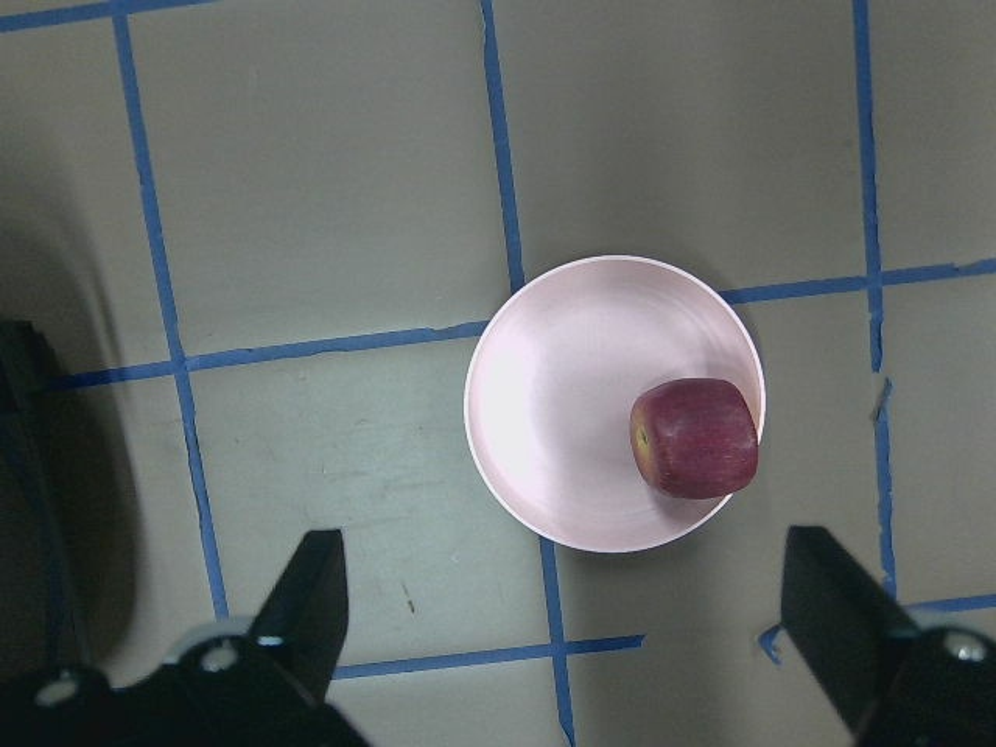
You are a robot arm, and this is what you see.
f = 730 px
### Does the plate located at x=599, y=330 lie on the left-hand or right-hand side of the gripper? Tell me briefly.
Looks like right.

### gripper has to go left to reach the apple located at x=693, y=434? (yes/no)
no

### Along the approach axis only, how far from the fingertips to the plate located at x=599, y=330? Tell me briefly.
34.1 centimetres more.

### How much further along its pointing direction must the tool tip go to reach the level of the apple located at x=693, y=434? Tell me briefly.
Around 26.7 centimetres to go.

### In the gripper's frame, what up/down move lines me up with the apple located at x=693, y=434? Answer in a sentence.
It's 5.5 centimetres down in the gripper's frame.

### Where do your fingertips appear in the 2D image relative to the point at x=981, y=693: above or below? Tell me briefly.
The fingertips appear above the point at x=981, y=693 in the 2D image.

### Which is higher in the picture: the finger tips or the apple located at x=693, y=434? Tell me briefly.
In the picture, the apple located at x=693, y=434 appears higher than the finger tips.

